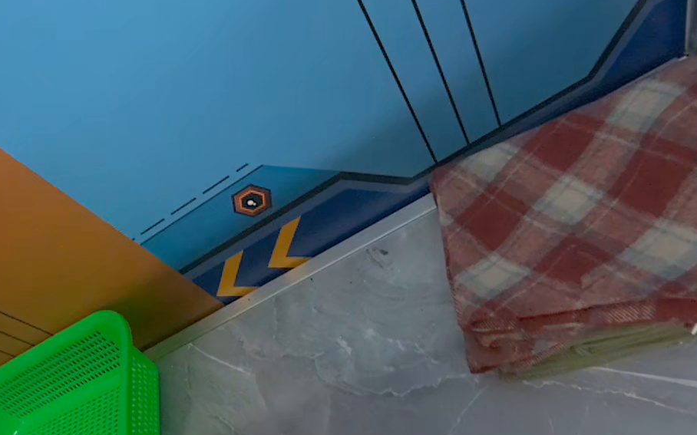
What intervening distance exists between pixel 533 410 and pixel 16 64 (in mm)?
500

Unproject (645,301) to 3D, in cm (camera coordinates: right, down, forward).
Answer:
(20.3, 5.8, 38.4)

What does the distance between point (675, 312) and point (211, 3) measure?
394 mm

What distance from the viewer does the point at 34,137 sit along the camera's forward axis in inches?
17.38

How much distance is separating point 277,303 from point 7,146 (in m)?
0.325

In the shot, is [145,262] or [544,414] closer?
[544,414]

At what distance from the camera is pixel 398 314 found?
54.7 cm

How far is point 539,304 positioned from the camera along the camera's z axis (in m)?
0.423

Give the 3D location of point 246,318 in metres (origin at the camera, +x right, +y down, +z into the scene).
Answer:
(-0.132, 0.120, 0.632)

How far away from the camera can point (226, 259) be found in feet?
2.046

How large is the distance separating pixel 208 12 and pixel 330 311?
31.4 centimetres

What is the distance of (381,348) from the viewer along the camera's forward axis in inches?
21.11

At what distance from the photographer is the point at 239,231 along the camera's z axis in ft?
1.955

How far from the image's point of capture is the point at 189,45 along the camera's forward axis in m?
0.431

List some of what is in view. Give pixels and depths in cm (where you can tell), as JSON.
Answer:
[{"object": "olive-green skirt", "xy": [684, 332]}, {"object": "plaid skirt", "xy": [596, 217], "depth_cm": 45.3}]

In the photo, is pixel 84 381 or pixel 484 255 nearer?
pixel 484 255

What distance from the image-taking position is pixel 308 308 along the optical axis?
600mm

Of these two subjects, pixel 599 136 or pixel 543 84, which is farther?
pixel 543 84
